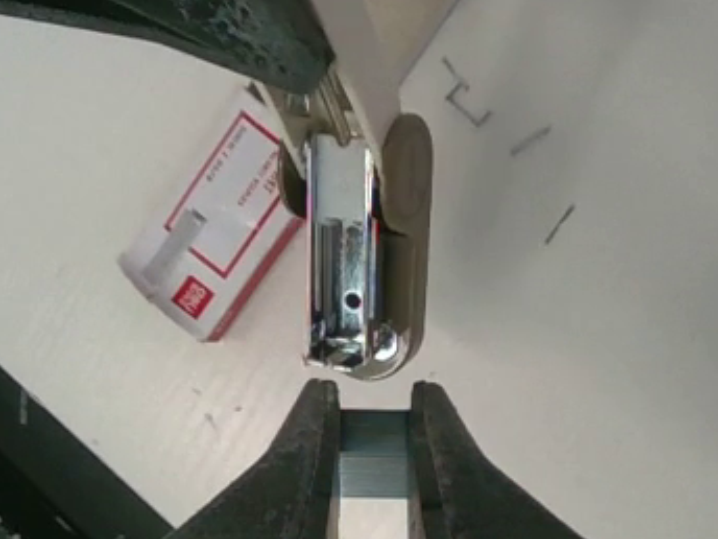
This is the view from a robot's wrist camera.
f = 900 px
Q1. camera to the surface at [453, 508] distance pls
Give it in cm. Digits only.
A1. 9.0

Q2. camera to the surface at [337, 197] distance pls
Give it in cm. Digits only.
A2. 19.4

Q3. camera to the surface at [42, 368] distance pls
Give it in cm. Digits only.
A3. 30.3

